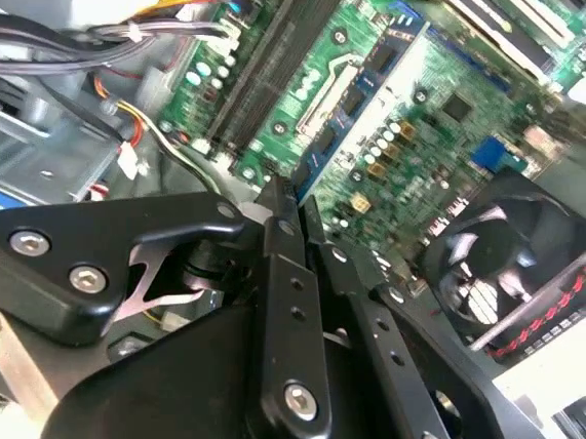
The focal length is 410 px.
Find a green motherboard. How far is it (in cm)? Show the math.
Position in the image: (466, 90)
Edges: (160, 125), (537, 125)
Size in pixels = 537 - 160 = 377 px
Actual size: about 27.5 cm
Distance = focal length * actual size / size in pixels = 410 * 27.5 / 377 = 29.9 cm
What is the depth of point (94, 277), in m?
0.076
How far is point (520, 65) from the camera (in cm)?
21.8
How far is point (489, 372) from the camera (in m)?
0.235
